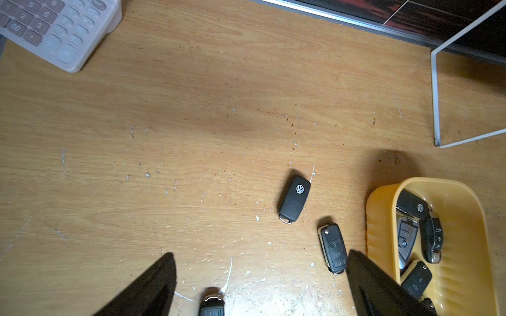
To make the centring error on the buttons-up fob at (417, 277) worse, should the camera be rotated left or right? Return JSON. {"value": "left"}
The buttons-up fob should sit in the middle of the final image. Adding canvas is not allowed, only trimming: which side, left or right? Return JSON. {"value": "left"}
